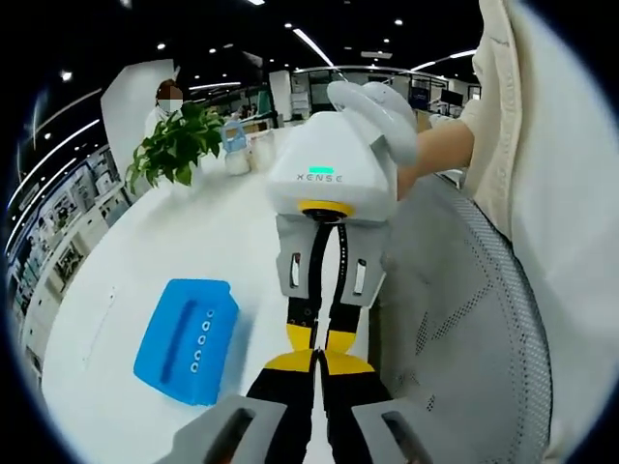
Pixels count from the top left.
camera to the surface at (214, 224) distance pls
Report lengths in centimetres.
around 44.5cm

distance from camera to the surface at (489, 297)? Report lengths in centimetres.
around 14.0cm

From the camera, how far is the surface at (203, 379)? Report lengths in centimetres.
around 16.0cm

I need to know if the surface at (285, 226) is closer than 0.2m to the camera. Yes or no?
yes

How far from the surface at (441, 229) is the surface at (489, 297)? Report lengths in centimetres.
around 10.8cm

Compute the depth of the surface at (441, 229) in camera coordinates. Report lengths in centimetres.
around 22.2cm

